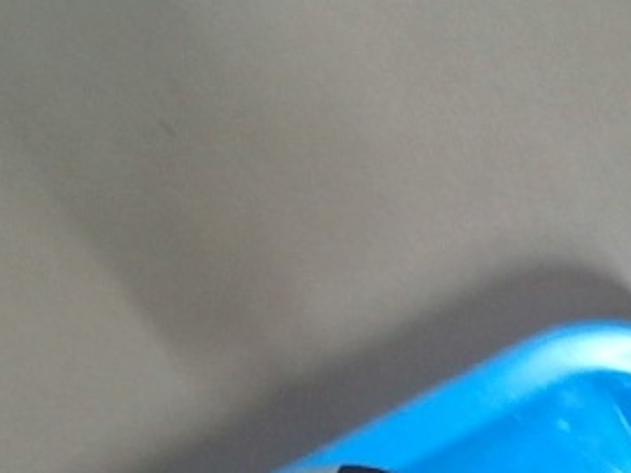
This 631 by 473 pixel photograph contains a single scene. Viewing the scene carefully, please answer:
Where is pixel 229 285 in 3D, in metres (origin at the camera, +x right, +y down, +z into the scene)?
(-0.024, 0.015, 0.265)

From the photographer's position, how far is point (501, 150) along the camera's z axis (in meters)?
0.252

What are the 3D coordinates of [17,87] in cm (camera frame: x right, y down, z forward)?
(-8.0, -3.9, 26.0)

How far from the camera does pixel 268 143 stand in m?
0.257

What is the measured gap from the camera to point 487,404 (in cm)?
23.1

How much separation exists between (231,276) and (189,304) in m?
0.015

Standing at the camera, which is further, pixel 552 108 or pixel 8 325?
pixel 8 325

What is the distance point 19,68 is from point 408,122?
10.6 cm

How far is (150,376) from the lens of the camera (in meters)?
0.271

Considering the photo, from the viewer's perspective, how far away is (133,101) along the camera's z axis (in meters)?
0.258

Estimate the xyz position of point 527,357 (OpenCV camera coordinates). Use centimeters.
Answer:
(5.5, 3.1, 22.9)

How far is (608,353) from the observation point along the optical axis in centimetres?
22.6

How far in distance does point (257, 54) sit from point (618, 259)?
0.116 meters

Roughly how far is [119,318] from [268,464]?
62 mm

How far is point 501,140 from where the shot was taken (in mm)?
251

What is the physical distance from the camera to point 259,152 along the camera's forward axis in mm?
258

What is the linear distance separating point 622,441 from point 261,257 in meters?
0.120

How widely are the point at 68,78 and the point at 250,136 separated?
5.1cm

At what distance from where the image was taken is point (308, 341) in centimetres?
26.5

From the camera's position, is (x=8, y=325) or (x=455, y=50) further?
(x=8, y=325)
